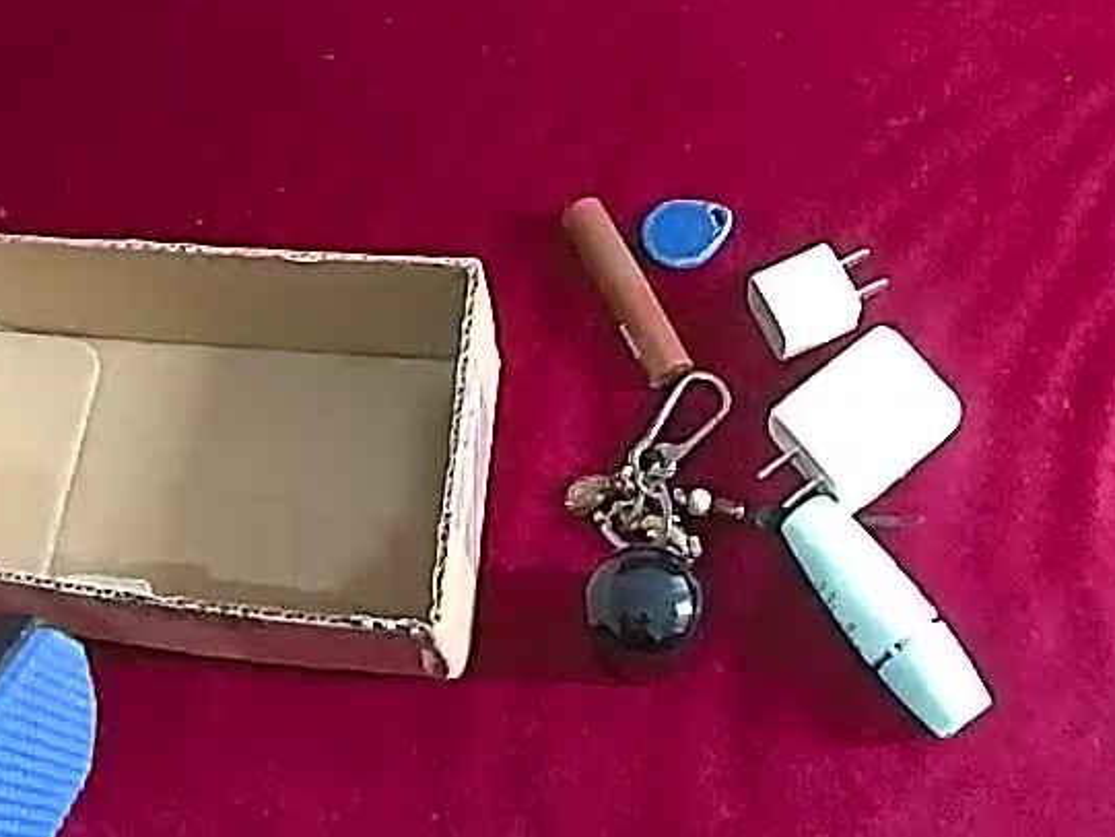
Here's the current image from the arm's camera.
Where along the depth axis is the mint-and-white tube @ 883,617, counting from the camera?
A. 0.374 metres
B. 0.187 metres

A

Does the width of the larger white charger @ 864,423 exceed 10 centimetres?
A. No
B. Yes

A

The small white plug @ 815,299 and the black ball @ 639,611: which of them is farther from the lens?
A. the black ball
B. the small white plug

B

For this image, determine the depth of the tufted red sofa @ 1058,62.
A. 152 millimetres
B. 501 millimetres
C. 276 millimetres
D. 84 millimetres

B

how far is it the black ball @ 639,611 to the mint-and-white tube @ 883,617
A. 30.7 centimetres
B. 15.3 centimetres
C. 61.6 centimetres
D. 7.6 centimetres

D

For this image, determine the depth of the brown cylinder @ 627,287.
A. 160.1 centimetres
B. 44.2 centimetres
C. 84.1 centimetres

B

